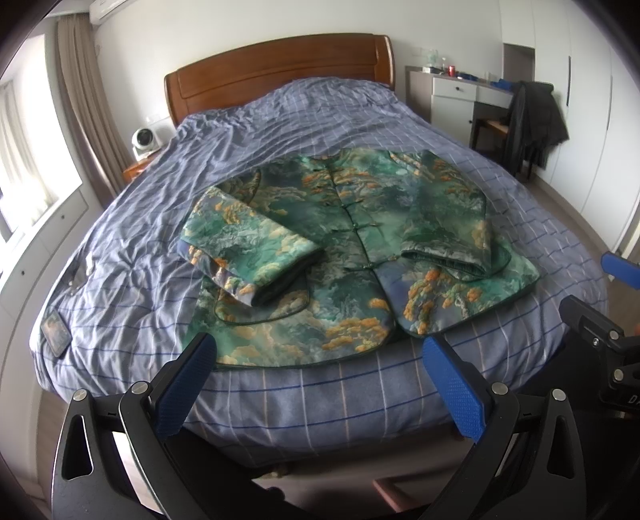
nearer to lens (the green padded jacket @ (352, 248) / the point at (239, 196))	the green padded jacket @ (352, 248)
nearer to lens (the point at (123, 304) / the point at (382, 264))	the point at (382, 264)
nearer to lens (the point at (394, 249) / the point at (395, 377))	the point at (395, 377)
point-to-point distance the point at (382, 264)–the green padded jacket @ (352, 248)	60mm
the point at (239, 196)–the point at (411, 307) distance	450mm
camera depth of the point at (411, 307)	301mm
